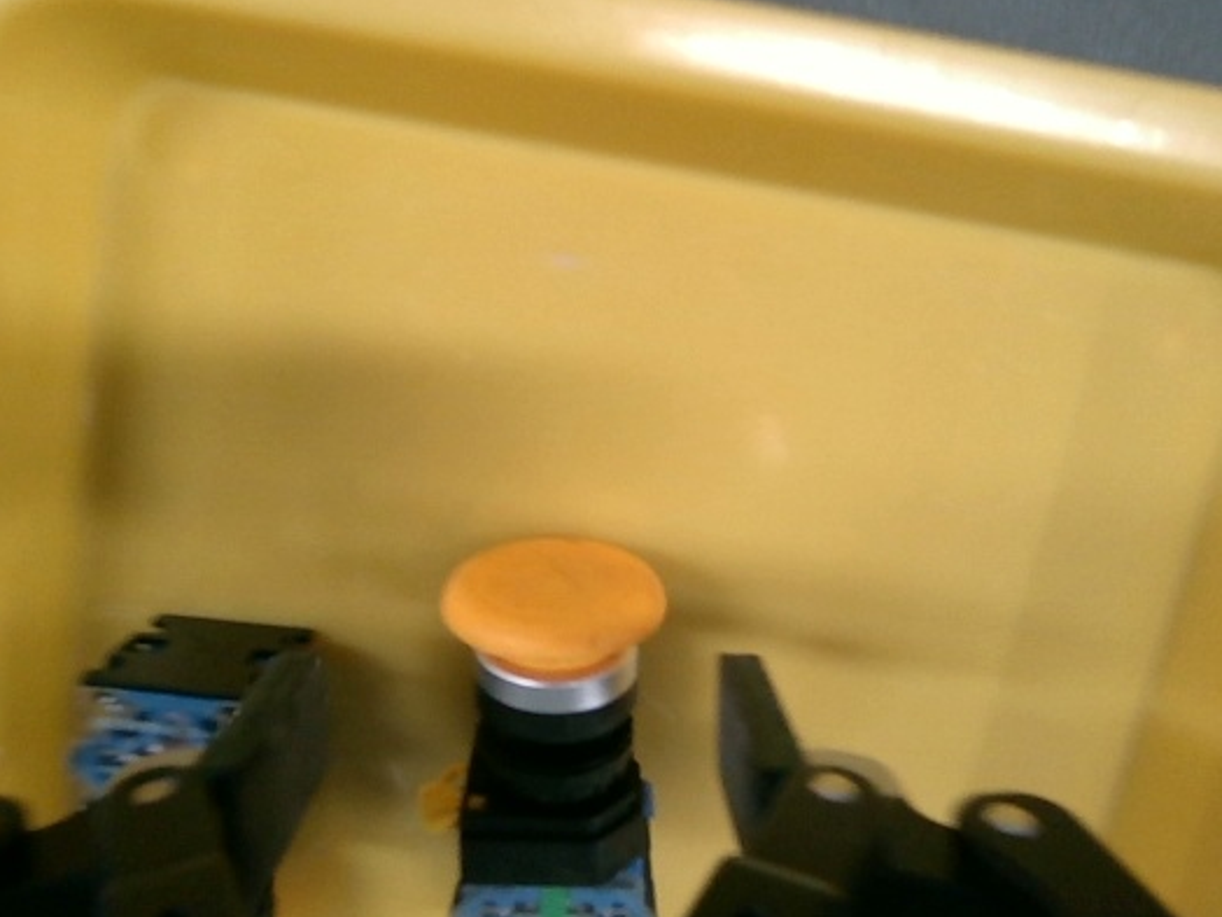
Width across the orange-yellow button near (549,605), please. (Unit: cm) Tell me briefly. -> Just about 3.8 centimetres.
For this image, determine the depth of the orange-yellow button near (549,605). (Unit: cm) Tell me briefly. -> 15.1 centimetres.
